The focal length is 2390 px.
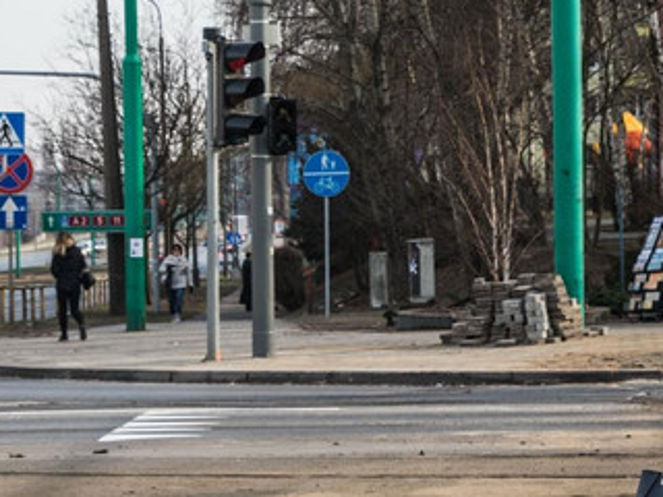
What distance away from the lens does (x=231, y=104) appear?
26.6 m

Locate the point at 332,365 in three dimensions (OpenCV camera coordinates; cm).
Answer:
(1, 125, 2543)

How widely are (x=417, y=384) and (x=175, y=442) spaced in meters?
7.00

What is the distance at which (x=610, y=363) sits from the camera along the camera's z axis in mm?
24027

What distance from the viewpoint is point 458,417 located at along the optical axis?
1815cm

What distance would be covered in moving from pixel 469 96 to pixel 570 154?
8.59 meters

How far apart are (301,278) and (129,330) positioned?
8.92 metres

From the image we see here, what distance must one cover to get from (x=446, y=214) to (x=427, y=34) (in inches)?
217

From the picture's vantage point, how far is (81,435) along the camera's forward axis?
17.7 metres

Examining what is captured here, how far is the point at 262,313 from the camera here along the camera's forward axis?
27.5 meters

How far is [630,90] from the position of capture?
51337 mm

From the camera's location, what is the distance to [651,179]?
45.9 metres

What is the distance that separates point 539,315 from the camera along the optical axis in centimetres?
2825

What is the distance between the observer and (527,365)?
24397mm

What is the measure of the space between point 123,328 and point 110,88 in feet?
18.6

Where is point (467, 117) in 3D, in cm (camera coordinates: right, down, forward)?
(209, -201, 3682)

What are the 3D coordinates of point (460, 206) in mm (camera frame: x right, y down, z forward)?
(2012, -655, 37115)
